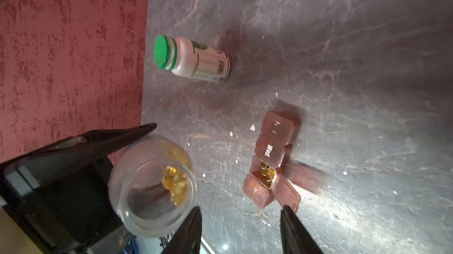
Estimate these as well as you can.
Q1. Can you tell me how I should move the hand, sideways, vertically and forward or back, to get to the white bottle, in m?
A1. 0.060 meters left / 0.048 meters up / 0.185 meters forward

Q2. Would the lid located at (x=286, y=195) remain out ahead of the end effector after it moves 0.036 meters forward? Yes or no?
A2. Yes

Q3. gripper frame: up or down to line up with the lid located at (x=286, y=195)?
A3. Down

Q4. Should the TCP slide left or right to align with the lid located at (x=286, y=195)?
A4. Right

